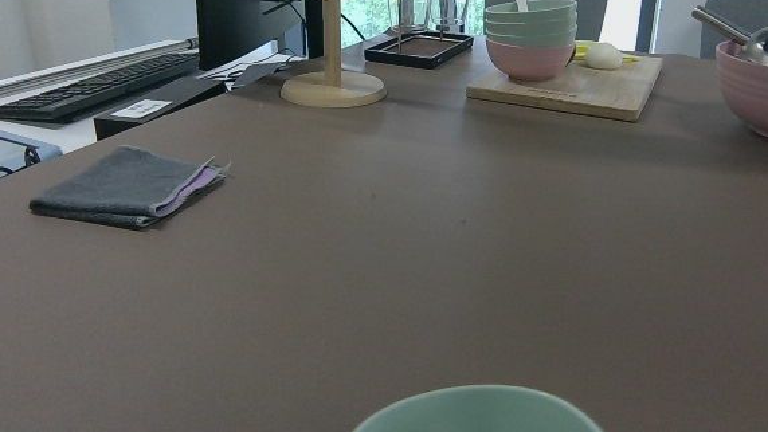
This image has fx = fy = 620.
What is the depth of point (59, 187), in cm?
55.7
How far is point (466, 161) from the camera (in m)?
0.667
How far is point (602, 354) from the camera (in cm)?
38.4
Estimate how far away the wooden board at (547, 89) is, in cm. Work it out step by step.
Physical size ≈ 26.1 cm
Opposite edges: (467, 89), (650, 89)
Apparent size = 650 - 467 = 183 px
Distance = focal length × physical size / apparent size = 620 × 26.1 / 183 = 88.4 cm
